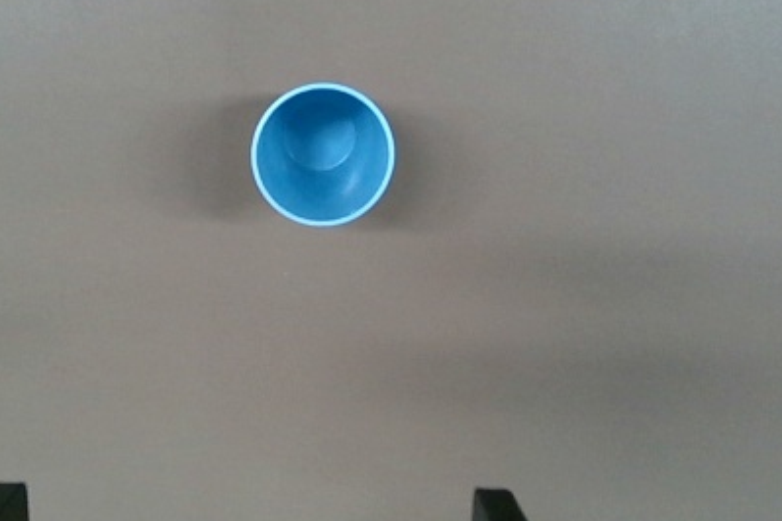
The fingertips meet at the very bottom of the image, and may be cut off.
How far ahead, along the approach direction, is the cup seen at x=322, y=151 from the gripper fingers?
361mm
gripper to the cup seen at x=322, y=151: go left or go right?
right
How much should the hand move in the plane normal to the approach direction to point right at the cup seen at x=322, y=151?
right 25mm, up 70mm
